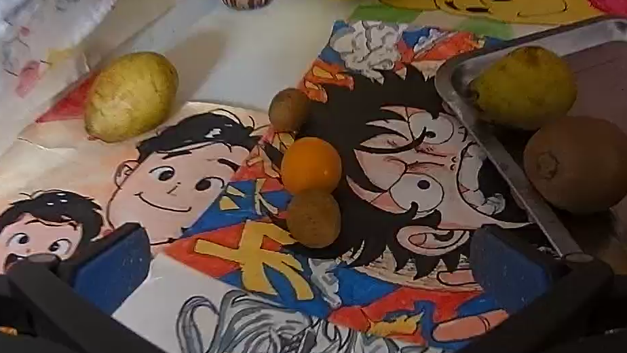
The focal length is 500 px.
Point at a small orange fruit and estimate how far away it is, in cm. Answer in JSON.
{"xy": [311, 160], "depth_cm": 26.2}
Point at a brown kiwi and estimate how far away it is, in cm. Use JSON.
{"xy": [579, 160], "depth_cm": 21.8}
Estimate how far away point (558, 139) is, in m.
0.23
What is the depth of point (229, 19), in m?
0.48
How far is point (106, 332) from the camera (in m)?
0.07
